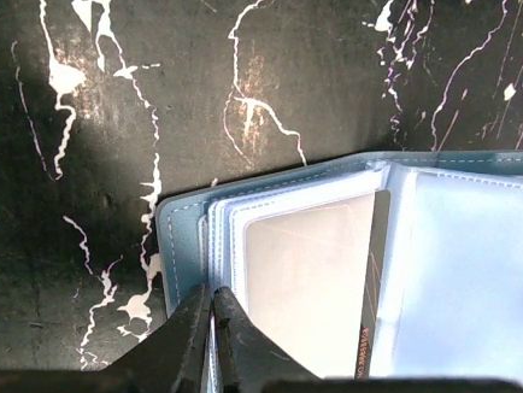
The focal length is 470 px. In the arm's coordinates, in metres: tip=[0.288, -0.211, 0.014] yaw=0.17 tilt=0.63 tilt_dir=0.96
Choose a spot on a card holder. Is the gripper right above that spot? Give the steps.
Card holder: pixel (409, 279)
Going straight down, the gripper lands at: (202, 286)
Gap right in the picture ≈ 0.075 m
Gap up in the picture ≈ -0.007 m
Picture right, in the arm's axes = (cos(yaw), sin(yaw)) = (cos(0.17), sin(0.17)) = (0.986, 0.169)
Picture up, in the arm's axes = (-sin(yaw), cos(yaw)) = (-0.169, 0.986)
Move = gap right * picture right + gap up * picture up = 0.075 * (0.986, 0.169) + (-0.007) * (-0.169, 0.986) = (0.075, 0.006) m
New position = tip + move = (0.288, -0.211) + (0.075, 0.006) = (0.363, -0.205) m
Length of the move = sqrt(0.075^2 + 0.006^2) = 0.075 m
Lined up (within 0.02 m)? 0.075 >= 0.02, so no
